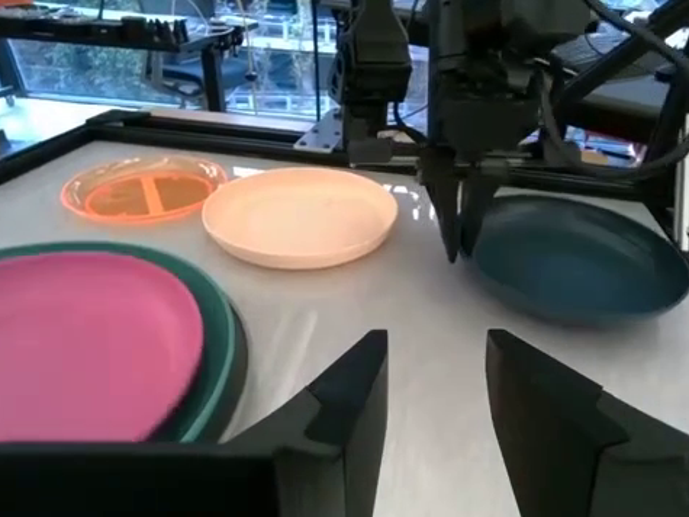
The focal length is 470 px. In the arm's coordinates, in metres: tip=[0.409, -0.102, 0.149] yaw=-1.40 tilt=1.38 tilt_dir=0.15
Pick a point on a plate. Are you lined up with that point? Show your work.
Plate: pixel (583, 262)
Going straight down, the gripper lands: below the picture
Gap right in the picture ~ 0.180 m
Gap up in the picture ~ 0.293 m
Picture right, in the arm's axes = (cos(yaw), sin(yaw)) = (cos(-1.40), sin(-1.40)) = (0.170, -0.985)
Picture up, in the arm's axes = (-sin(yaw), cos(yaw)) = (0.985, 0.170)
Move = gap right * picture right + gap up * picture up = 0.180 * (0.170, -0.985) + 0.293 * (0.985, 0.170) = (0.319, -0.127) m
Goal = tip + move = (0.409, -0.102) + (0.319, -0.127) = (0.728, -0.229) m
Length of the move = sqrt(0.319**2 + (-0.127)**2) = 0.343 m
Lined up (within 0.02 m)? 0.343 >= 0.02, so no
